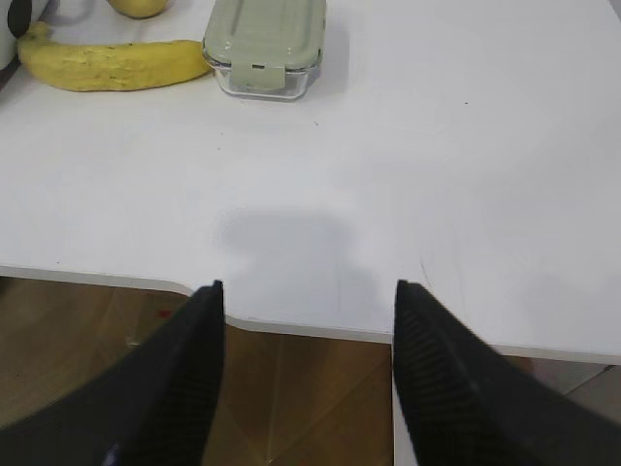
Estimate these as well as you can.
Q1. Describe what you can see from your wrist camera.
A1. A white table fills most of the view, with a yellow banana, part of another yellow item and a clear container with a grey-green lid near the far side. Two dark gripper fingers reach in from the bottom, and a brown area is visible below the table's near edge.

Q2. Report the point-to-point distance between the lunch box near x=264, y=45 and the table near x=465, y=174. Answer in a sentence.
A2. The distance is about 210 mm.

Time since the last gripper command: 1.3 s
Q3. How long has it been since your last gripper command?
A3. It has been 1.3 s since my last gripper command.

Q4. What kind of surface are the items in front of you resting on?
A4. A white tabletop.

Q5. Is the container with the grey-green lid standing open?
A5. No, its lid is on.

